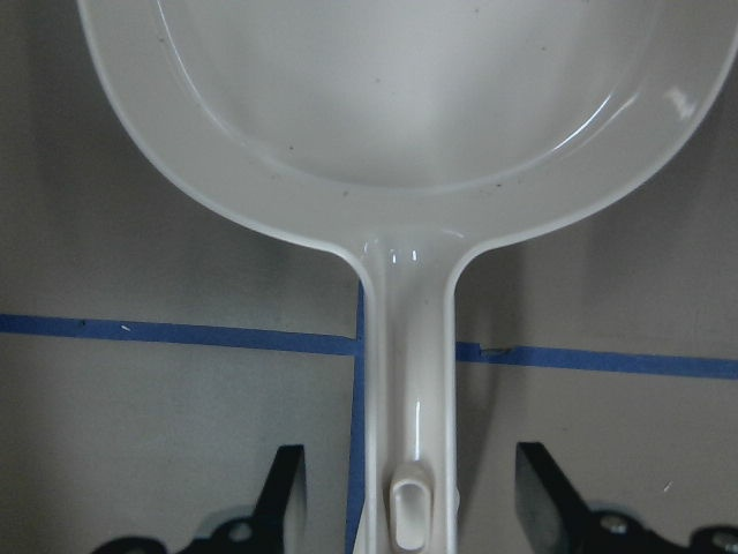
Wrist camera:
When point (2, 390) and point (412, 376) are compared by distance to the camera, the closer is point (412, 376).
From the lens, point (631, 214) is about 233 mm away.
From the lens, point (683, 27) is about 193 mm away.
